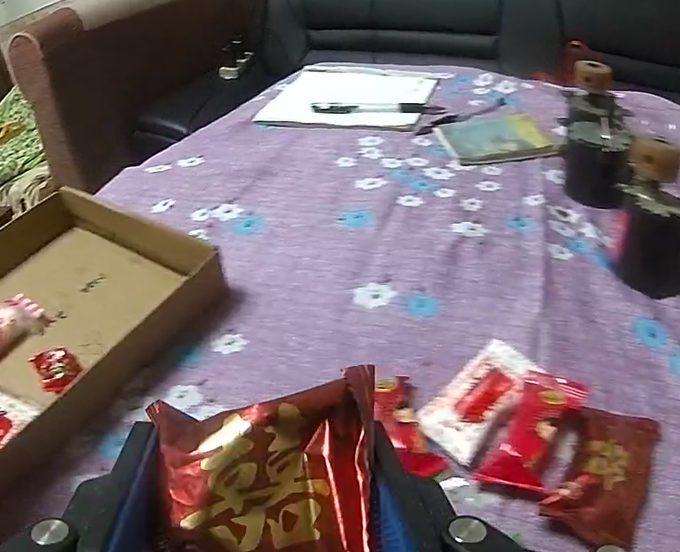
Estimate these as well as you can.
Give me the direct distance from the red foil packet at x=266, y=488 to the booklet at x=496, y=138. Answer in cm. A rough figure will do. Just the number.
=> 45
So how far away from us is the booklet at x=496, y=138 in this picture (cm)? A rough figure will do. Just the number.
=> 47
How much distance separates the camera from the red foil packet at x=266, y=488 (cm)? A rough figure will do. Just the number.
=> 9
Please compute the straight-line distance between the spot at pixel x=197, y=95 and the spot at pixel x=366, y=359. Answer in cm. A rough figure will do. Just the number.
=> 136
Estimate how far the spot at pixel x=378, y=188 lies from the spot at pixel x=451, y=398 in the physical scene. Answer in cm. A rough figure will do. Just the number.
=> 23
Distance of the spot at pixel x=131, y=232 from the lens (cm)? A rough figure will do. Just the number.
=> 36
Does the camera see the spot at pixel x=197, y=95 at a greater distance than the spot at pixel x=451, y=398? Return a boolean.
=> True
